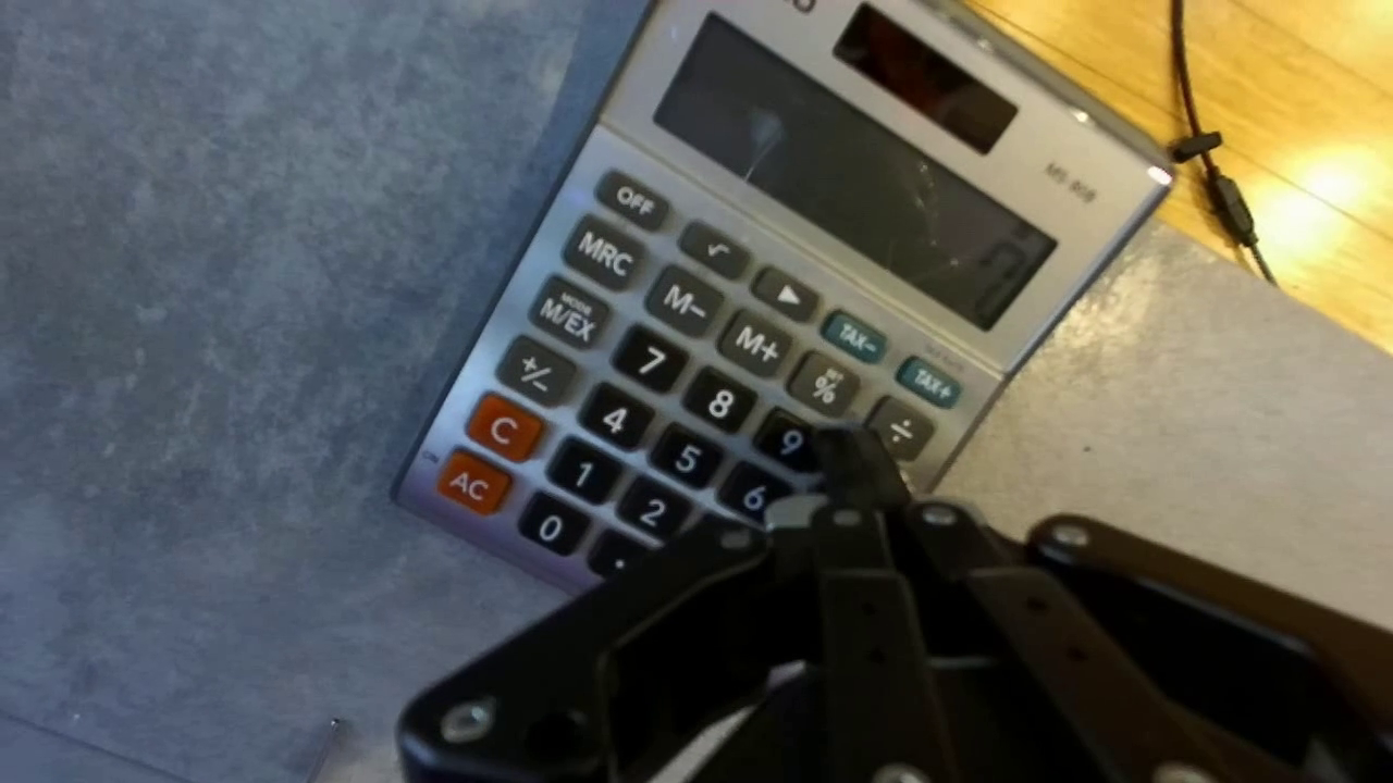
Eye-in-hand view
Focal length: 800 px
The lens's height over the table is 18.1cm.
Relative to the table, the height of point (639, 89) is 1.6cm.
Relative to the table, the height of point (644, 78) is 1.6cm.
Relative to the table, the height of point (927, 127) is 2.0cm.
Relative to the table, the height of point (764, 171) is 1.6cm.
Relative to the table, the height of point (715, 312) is 1.6cm.
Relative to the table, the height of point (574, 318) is 1.5cm.
